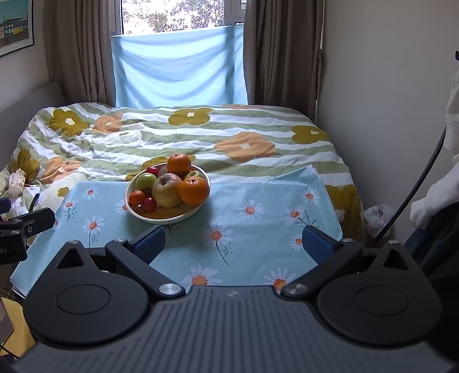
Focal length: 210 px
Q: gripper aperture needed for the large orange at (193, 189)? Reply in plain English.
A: For the large orange at (193, 189), the width is 59 millimeters.
